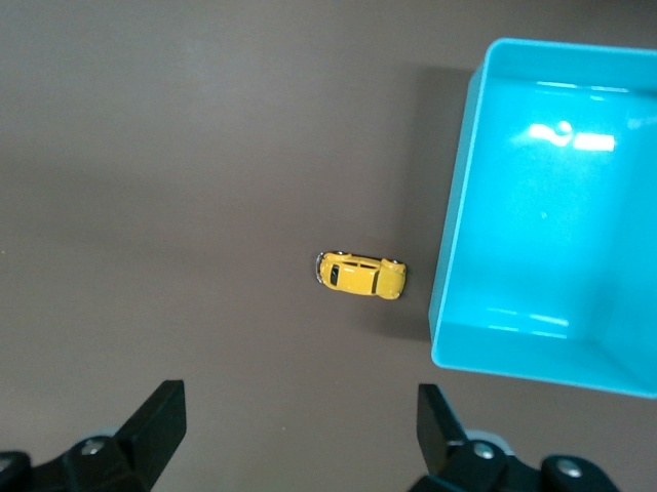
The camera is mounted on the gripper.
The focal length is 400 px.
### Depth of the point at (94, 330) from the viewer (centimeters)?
56.3 centimeters

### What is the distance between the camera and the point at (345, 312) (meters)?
0.522 meters

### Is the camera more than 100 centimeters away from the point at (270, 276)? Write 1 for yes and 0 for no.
0

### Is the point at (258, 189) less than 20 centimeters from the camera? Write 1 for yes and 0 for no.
0

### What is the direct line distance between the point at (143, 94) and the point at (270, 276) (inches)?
10.7 inches

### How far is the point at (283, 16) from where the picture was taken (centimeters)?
44.7 centimeters

